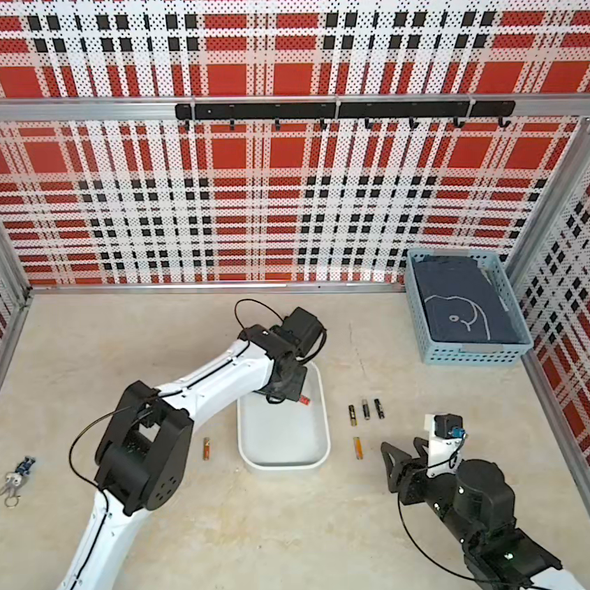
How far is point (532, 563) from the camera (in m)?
0.608
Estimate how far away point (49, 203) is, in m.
1.095
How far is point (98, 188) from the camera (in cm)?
107.3
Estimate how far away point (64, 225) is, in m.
1.150
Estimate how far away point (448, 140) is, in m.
0.992
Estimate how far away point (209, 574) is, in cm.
83.0
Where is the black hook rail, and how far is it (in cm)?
(504, 109), 90.3 cm
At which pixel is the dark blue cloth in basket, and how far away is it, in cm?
(461, 303), 108.5 cm
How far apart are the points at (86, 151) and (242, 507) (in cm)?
73.8
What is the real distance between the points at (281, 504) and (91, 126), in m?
0.775
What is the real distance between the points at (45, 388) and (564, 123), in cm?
114.4
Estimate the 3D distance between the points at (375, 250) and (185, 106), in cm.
57.1
